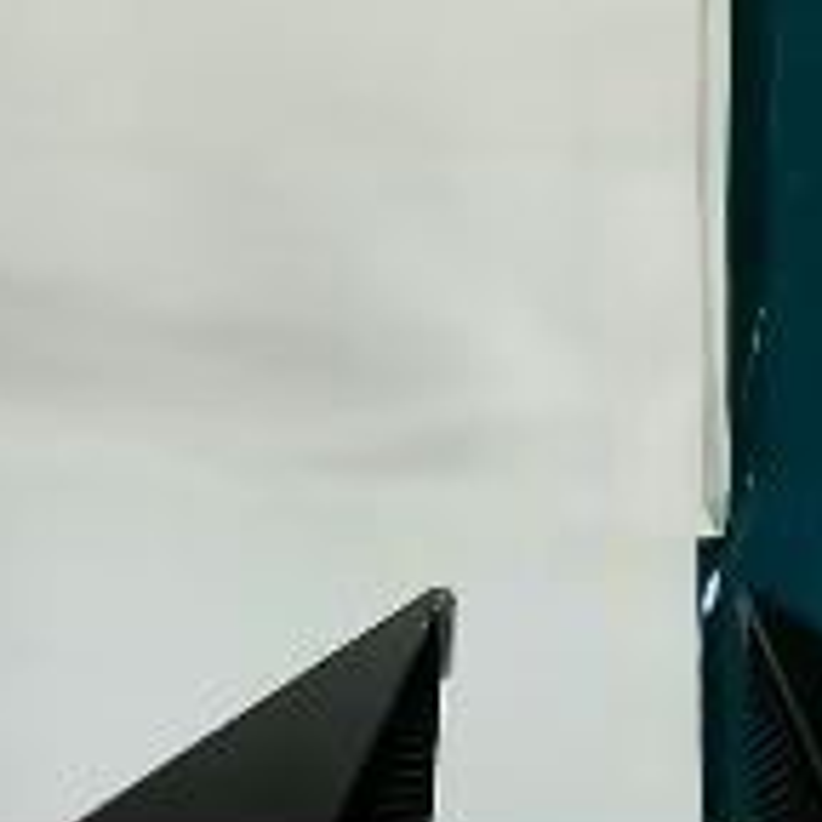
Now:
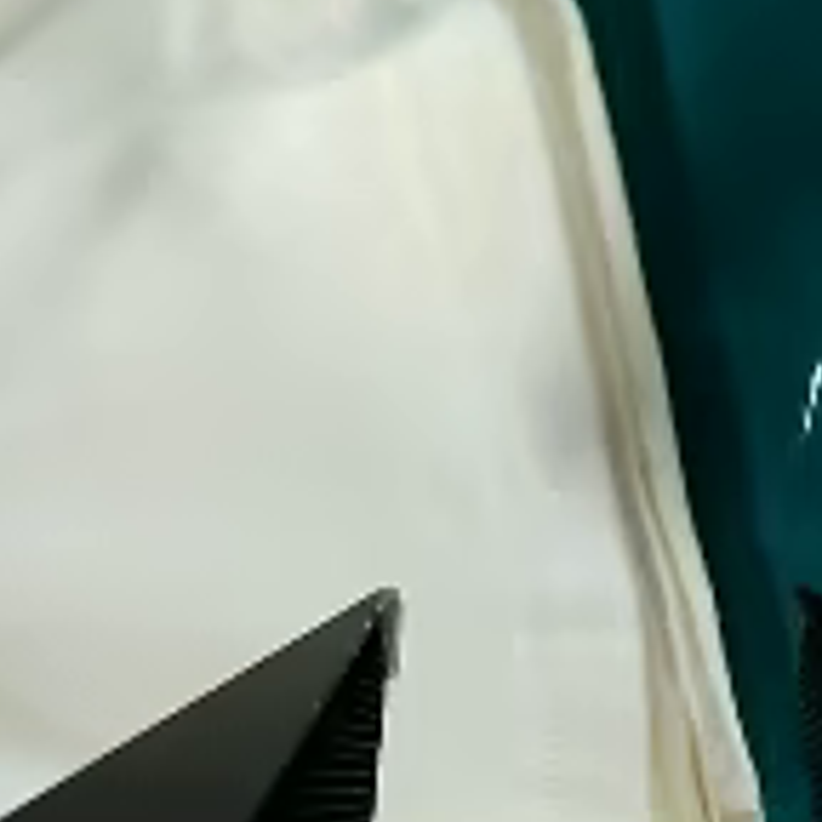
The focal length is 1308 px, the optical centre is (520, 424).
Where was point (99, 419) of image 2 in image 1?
[396, 450]
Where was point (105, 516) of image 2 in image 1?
[367, 531]
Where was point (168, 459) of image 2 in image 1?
[441, 490]
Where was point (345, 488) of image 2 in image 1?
[580, 533]
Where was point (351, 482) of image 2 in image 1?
[586, 529]
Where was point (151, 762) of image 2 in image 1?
on the gripper
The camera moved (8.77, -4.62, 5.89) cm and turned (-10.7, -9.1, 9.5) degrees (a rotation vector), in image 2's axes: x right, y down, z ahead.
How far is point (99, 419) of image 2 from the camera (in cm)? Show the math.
In image 1: (396, 450)
Lens distortion: small
With the camera's turn undone = (396, 450) rotated by (10.7, 9.1, -9.5) degrees = (589, 208)
Shift in x = 589 − 99 = 490 px
Pixels from centre = 589 − 520 = 69 px
Depth = (focal length × move right − pixels from centre × move ahead) ÷ shift = (1308 × 8.77 − 69 × 5.89) ÷ 490 = (11471.16 − 406.41) ÷ 490 = 11064.75 ÷ 490 = 22.6 cm
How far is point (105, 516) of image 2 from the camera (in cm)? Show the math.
In image 1: (367, 531)
Lens distortion: small
With the camera's turn undone = (367, 531) rotated by (10.7, 9.1, -9.5) degrees = (574, 293)
Shift in x = 574 − 105 = 469 px
Pixels from centre = 574 − 520 = 54 px
Depth = (focal length × move right − pixels from centre × move ahead) ÷ shift = (1308 × 8.77 − 54 × 5.89) ÷ 469 = (11471.16 − 318.06) ÷ 469 = 11153.1 ÷ 469 = 23.8 cm
